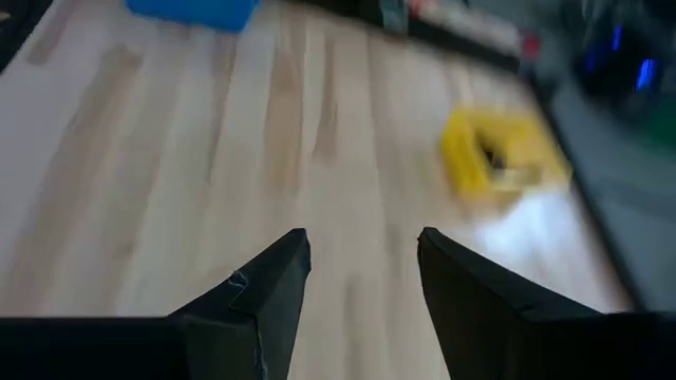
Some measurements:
how much further forward from fingertips to the yellow basket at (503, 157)
I need it in cm. A rough figure will do. Write numbers in words.
thirty-seven centimetres
In which lateral direction, left or right, does the yellow basket sit relative to the gripper?
right
